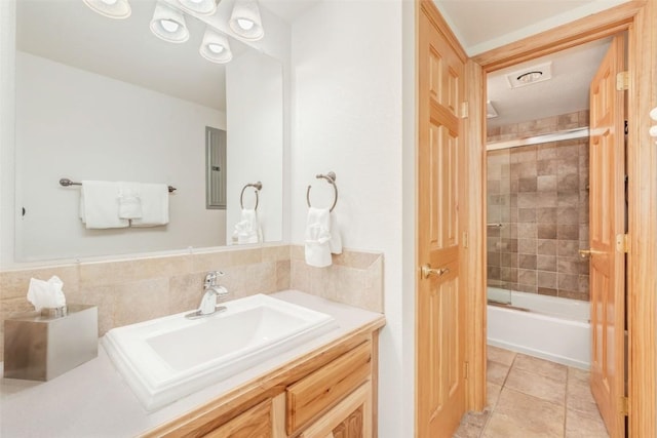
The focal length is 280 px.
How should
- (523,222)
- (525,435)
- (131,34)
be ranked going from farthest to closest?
1. (523,222)
2. (525,435)
3. (131,34)

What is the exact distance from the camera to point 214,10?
3.81 feet

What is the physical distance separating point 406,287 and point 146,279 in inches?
38.4

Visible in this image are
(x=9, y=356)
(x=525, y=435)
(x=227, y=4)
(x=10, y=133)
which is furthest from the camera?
(x=525, y=435)

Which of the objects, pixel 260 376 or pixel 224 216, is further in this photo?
pixel 224 216

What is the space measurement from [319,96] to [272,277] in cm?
93

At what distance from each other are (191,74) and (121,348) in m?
1.06

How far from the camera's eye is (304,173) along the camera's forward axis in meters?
1.47

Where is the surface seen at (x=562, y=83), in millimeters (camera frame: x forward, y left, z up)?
(2170, -1796, 1042)

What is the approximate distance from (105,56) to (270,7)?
0.82 meters

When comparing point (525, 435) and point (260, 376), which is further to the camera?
point (525, 435)

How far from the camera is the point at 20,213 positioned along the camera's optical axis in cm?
83

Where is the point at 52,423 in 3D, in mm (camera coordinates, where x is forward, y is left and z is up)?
(541, 528, -391)

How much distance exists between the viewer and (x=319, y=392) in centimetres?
86

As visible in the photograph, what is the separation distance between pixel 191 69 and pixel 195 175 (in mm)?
453

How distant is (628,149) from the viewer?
53.5 inches

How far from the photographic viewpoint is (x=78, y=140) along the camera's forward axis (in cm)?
92

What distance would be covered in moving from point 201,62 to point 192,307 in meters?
1.04

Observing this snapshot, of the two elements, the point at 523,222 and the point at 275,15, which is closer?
the point at 275,15

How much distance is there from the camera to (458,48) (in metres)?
1.56

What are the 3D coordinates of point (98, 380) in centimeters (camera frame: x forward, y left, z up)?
(69, 56, -39)

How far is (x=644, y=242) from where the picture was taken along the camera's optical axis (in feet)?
4.26

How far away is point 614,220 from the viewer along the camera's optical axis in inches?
57.0
